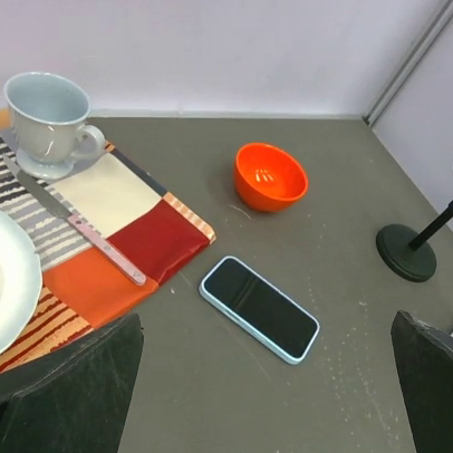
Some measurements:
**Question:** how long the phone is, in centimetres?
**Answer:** Roughly 15.0 cm at its longest.

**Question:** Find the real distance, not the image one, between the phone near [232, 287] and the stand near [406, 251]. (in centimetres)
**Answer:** Straight line: 33.0 cm.

